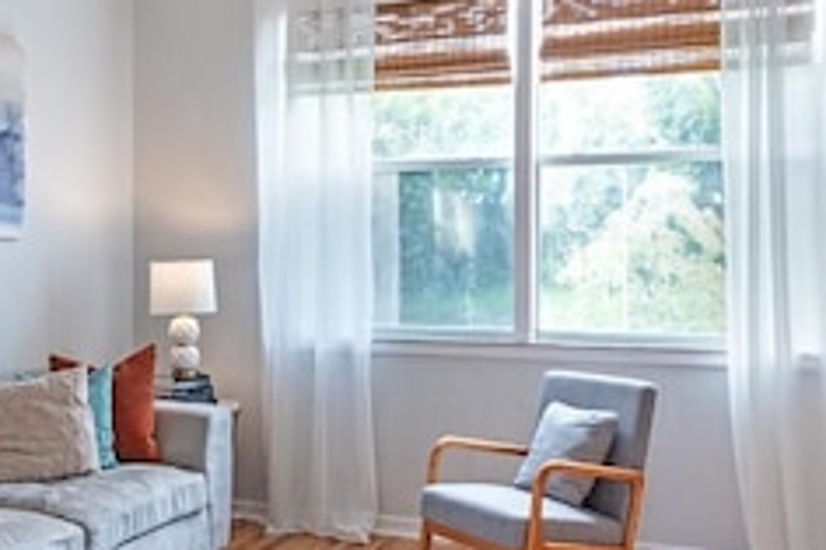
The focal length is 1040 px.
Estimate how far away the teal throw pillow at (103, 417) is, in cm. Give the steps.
Opposite edges: (100, 365), (104, 469)
Physical size ≈ 39.5 cm
Size in the image = √((104 − 100)² + (469 − 365)²) = 104 px
Distance = focal length × physical size ÷ size in the image = 1040 × 39.5 ÷ 104 = 395.0 cm
